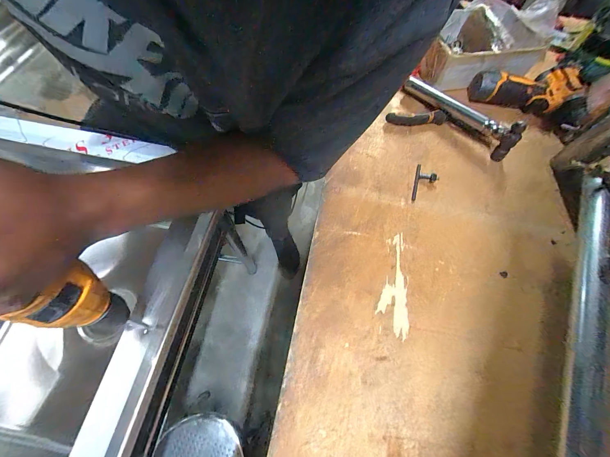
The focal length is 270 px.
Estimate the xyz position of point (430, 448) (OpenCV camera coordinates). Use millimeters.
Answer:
(150, 263, 322)

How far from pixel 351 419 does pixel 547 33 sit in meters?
0.778

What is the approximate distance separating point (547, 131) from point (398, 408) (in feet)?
1.900

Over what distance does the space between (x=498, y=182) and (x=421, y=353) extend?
1.091ft

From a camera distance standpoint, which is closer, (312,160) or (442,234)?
(312,160)

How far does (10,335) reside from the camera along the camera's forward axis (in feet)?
2.009

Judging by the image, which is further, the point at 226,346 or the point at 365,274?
the point at 226,346

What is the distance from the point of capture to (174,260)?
0.431 meters

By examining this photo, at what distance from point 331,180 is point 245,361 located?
911 millimetres

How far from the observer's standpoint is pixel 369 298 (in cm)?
39.4

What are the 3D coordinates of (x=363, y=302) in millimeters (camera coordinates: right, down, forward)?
(85, 108, 390)

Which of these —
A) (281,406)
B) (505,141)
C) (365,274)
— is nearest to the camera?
(281,406)

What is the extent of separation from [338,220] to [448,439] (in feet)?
1.046

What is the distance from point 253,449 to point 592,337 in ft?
3.230

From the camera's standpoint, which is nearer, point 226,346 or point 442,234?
point 442,234

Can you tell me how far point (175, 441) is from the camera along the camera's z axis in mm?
737

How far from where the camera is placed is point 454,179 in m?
0.481

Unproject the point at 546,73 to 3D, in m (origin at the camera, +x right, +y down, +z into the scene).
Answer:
(0.458, -0.294, 0.510)

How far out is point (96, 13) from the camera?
188 millimetres

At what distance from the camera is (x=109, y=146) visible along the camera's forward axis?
20.09 inches

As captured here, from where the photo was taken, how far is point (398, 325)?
0.380 m

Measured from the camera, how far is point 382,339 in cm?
37.2

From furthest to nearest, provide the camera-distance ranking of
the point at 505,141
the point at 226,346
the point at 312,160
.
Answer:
the point at 226,346, the point at 505,141, the point at 312,160
